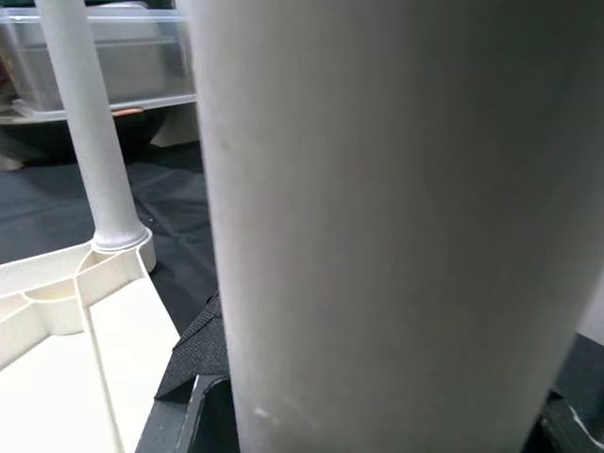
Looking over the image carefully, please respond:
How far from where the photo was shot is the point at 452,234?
0.139 feet

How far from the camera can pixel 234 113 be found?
45mm

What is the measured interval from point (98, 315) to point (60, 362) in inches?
1.51

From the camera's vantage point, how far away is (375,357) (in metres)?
0.05

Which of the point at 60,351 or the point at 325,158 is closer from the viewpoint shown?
the point at 325,158

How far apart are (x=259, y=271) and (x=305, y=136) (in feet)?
0.07

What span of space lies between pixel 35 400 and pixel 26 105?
48.8 centimetres

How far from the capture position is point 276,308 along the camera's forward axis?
0.05m

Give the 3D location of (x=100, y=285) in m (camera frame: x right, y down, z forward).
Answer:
(-0.145, 0.047, 0.280)

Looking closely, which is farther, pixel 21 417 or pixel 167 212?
pixel 167 212

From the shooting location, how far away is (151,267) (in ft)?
1.02

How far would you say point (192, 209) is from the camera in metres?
0.41

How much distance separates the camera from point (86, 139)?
0.30 m

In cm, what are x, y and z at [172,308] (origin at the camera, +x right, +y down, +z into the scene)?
(-8.9, 6.2, 27.1)

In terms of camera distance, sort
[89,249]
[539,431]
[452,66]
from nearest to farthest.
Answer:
[452,66], [539,431], [89,249]

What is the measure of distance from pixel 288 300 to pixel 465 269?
0.02 metres

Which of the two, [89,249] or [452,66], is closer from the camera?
[452,66]

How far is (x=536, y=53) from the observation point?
36 mm

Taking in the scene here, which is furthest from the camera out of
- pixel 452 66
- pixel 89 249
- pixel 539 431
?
pixel 89 249

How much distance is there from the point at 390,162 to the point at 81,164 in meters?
0.33

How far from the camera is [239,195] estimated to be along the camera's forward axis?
0.05 m

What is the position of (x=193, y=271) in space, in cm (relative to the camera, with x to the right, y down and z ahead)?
(-8.4, 4.1, 31.1)

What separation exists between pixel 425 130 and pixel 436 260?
0.049ft
